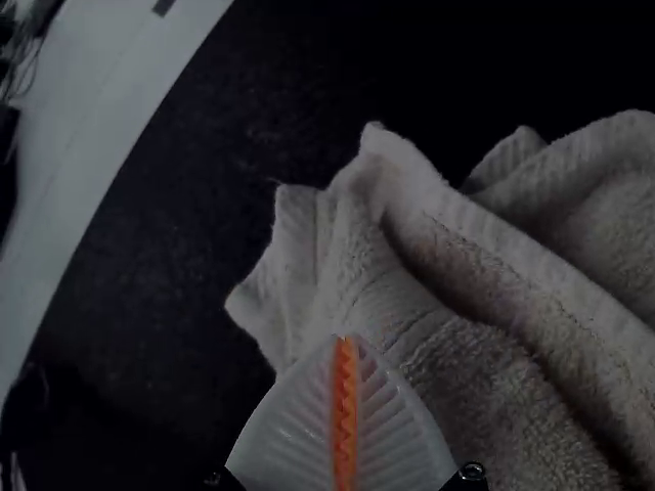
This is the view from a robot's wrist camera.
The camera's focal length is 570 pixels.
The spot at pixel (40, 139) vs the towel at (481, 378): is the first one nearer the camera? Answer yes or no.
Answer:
no
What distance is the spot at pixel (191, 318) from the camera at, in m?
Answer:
~0.284m
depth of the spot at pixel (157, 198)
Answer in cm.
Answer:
~34.0cm
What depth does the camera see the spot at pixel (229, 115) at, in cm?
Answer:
~31.4cm
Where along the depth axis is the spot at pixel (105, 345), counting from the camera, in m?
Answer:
~0.339m
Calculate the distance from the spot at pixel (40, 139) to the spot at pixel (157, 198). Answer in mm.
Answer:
~422mm
